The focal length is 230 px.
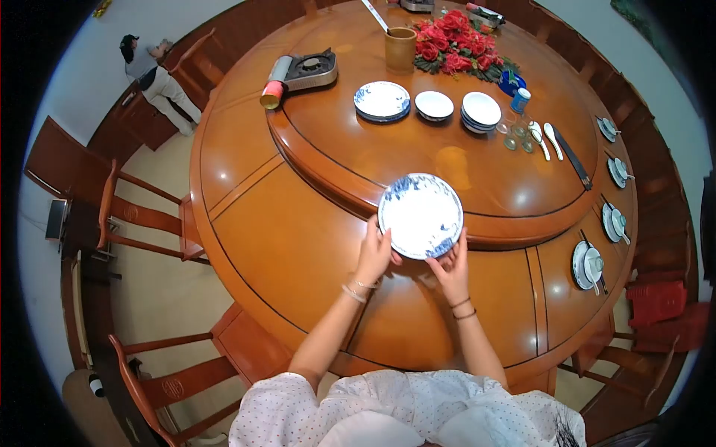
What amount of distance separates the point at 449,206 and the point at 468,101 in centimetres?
33.9

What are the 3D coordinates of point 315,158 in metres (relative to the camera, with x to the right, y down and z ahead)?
(-0.149, -0.193, 0.594)

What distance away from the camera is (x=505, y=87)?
605mm

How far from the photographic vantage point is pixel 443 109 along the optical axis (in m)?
0.554

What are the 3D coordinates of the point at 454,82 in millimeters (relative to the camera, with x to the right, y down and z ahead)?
(301, -524, 656)

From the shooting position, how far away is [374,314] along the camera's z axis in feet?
1.727

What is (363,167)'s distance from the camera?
56.0cm

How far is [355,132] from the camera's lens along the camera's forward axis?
60.3 centimetres

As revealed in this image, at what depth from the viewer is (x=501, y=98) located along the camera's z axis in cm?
62.1

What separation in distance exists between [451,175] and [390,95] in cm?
30.2

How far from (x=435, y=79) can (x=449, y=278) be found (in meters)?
0.691

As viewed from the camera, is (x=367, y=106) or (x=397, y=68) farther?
(x=397, y=68)

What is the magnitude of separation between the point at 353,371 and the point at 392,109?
2.305ft

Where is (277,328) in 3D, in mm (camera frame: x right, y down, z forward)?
(-250, 271, 543)

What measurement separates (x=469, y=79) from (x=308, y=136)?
0.616 metres

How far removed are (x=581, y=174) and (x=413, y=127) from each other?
2.032 ft

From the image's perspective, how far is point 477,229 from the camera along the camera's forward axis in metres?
0.497

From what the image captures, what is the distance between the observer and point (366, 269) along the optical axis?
379mm

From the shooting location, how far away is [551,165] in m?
0.534
